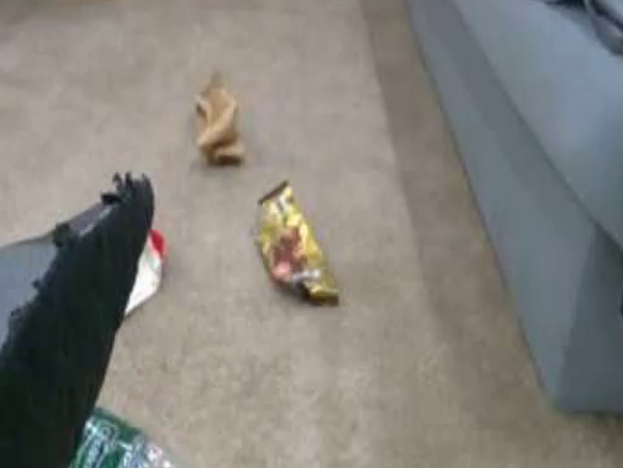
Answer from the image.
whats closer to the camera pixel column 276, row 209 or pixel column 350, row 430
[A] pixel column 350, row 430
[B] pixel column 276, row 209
[A]
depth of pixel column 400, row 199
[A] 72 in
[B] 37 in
[B]
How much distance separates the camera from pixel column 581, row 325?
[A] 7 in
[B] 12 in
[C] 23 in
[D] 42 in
[C]
